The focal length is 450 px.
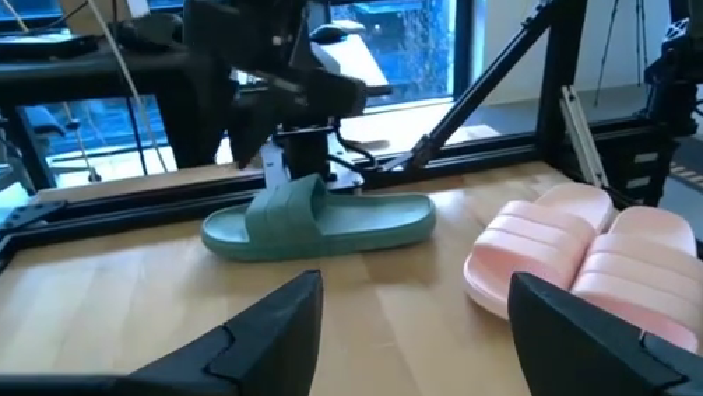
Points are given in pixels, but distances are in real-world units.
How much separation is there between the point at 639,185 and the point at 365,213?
0.515 metres

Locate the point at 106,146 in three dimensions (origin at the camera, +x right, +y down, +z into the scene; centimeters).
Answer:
(-152.1, -32.0, 291.0)

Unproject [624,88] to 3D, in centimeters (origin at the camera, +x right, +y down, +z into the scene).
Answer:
(218.8, -87.5, 350.9)

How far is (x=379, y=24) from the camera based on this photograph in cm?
334.6

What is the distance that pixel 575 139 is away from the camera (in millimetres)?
617

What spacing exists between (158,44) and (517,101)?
112.50 inches

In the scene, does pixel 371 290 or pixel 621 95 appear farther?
pixel 621 95

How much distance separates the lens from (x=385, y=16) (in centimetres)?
332.5

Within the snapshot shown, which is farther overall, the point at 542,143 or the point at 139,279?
the point at 542,143

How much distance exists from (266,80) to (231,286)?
217 mm

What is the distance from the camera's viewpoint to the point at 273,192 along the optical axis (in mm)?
513

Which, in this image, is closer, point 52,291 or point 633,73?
point 52,291

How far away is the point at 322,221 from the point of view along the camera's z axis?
1.663 feet

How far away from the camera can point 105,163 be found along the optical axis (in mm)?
2734

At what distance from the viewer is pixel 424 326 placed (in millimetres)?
395

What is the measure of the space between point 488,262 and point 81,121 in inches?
118.59

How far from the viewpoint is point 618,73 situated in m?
3.467

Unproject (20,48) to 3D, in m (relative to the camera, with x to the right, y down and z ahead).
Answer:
(-0.615, -0.278, 0.880)

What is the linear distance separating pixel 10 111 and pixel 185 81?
1.210ft

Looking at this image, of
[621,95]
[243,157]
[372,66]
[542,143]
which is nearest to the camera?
[243,157]

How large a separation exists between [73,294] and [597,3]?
12.497 feet

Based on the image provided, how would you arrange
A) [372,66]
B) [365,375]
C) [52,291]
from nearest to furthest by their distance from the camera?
[365,375], [52,291], [372,66]

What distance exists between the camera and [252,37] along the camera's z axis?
33.1 centimetres
